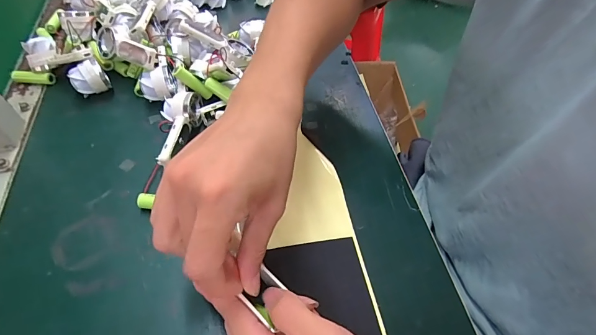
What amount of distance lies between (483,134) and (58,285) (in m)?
0.403

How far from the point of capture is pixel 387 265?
12.25 inches

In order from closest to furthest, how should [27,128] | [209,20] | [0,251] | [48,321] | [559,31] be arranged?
[559,31]
[48,321]
[0,251]
[27,128]
[209,20]

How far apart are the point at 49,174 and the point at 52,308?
142 mm

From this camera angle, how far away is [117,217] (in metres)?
0.331

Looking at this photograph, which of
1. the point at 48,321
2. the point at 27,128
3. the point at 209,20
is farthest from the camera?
the point at 209,20

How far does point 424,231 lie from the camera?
332 mm

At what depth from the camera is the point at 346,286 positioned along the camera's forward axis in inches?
11.54

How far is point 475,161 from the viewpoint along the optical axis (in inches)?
13.75

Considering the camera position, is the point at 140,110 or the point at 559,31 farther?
the point at 140,110

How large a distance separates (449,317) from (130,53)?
17.44 inches

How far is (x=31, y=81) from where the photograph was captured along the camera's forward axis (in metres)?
0.430

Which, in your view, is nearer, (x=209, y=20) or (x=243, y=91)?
(x=243, y=91)

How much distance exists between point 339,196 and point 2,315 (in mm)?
297

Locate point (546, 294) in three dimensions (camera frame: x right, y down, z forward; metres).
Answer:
(0.212, 0.109, 0.297)

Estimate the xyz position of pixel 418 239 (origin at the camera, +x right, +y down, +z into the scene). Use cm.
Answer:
(11.4, 6.8, 32.7)

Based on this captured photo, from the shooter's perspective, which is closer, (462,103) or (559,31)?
(559,31)

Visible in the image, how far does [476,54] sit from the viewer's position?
307 mm

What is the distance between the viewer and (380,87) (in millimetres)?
1024

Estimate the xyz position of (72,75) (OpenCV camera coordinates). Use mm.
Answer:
(-262, -107, 403)

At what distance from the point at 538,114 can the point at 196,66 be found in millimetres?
349

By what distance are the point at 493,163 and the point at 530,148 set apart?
0.048 m

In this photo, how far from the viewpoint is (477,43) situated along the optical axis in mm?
299
